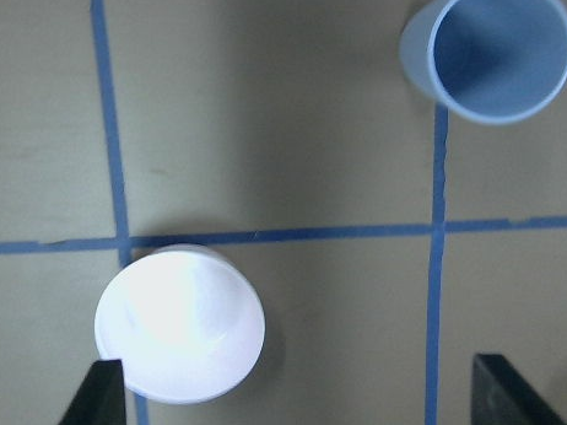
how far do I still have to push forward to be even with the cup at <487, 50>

9.1in.

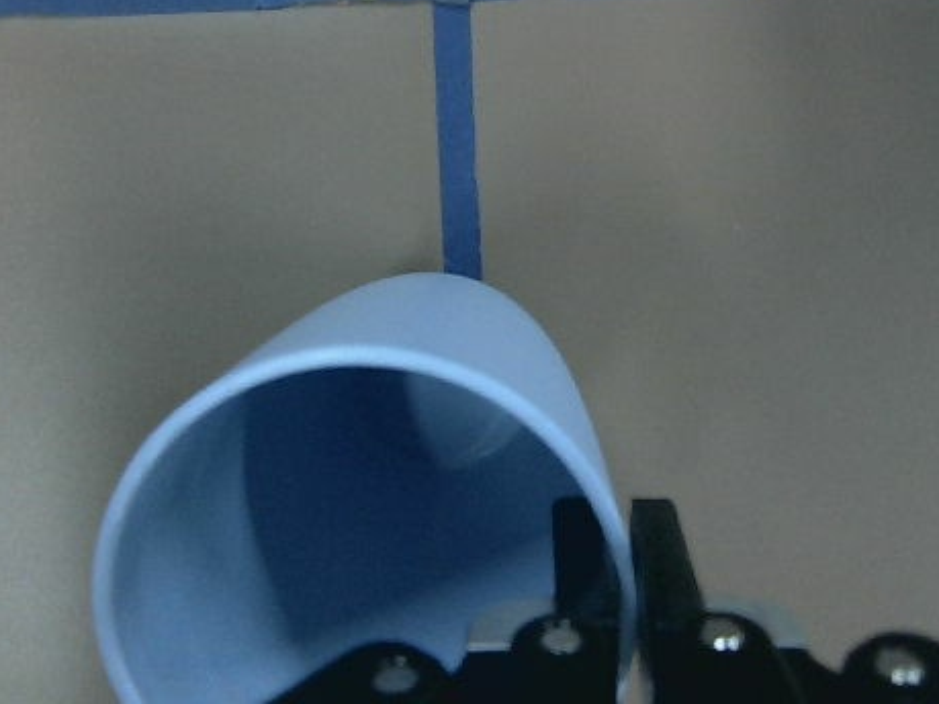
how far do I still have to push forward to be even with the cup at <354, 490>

2.2in.

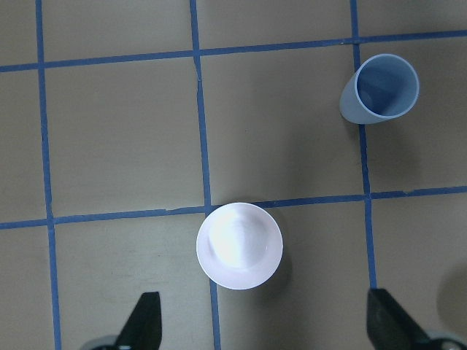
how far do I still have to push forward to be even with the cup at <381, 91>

13.1in.

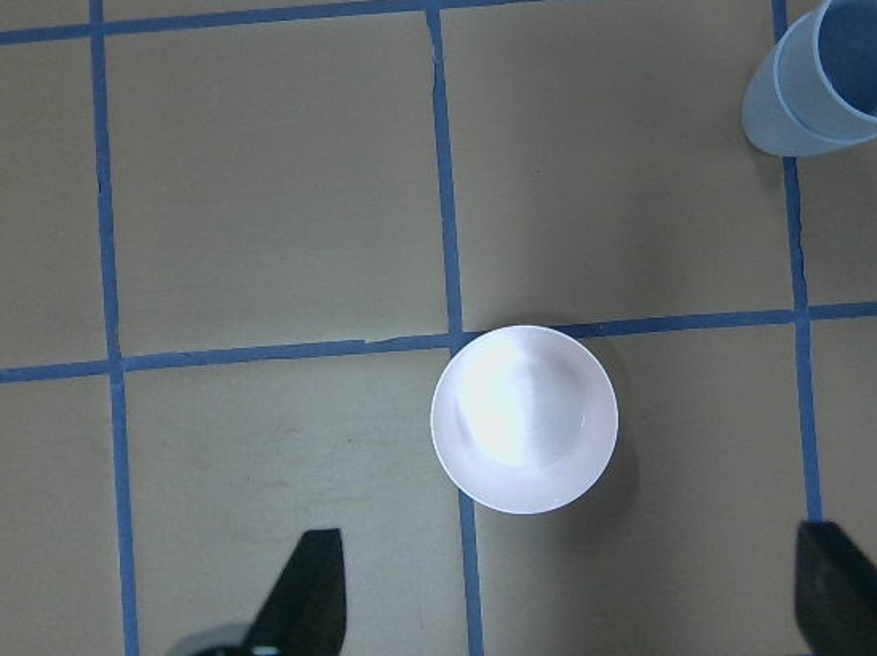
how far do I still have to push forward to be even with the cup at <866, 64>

11.9in.

